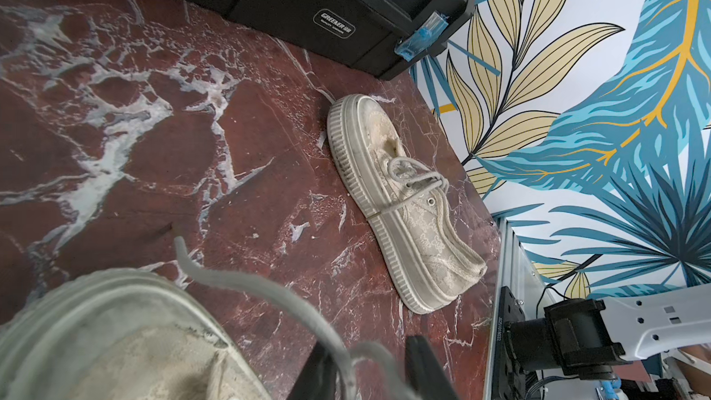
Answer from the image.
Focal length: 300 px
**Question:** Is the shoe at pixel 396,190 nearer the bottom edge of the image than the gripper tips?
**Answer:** no

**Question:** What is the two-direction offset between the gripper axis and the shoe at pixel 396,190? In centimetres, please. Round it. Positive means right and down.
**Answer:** 3, 7

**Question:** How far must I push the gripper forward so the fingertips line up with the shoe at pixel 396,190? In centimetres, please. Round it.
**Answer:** 22

